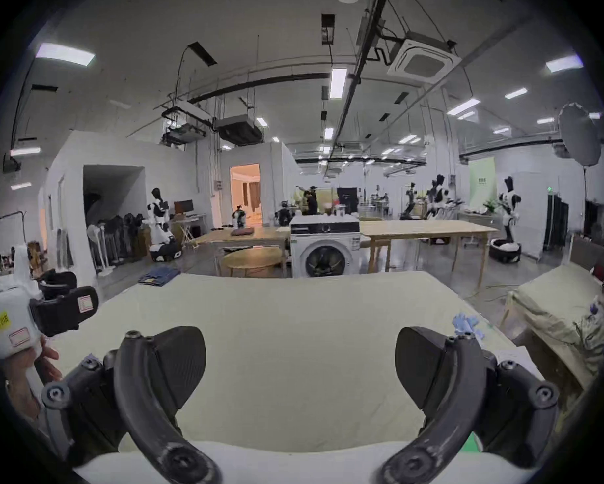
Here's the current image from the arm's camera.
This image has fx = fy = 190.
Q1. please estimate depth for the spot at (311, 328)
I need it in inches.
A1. 26.4 in

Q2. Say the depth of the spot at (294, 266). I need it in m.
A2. 1.609 m

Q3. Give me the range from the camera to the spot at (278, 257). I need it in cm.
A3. 201.0 cm

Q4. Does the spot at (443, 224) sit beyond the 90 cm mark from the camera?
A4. yes

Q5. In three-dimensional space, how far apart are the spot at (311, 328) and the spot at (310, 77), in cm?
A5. 435.9 cm

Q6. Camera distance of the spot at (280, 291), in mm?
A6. 987 mm

